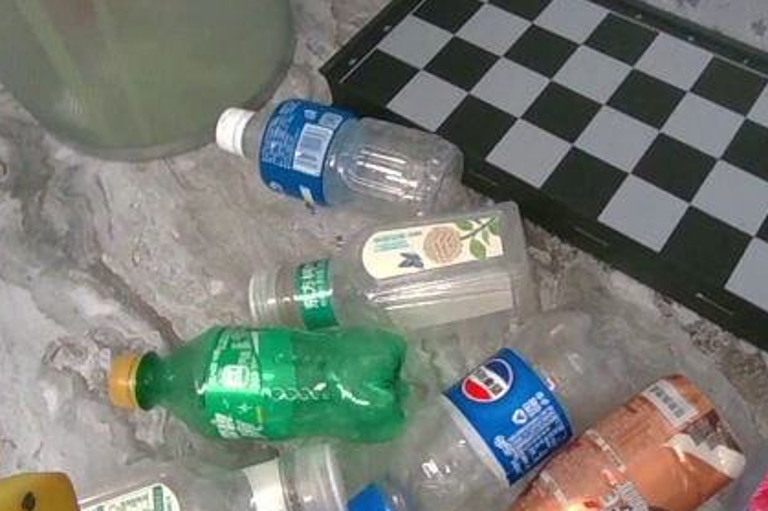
What sign is the brown-labelled bottle seen at 605,495's horizontal offset from centre if leftward counts as positive, positive or negative?
Negative.
To move the view from the green bottle seen at 277,381 over to the brown-labelled bottle seen at 605,495, should the camera pan left or right?
Right.
Which would survive longer if the image were gradually cropped from the left: the blue-labelled bottle seen at 512,416 or the green bottle seen at 277,381?
The blue-labelled bottle.
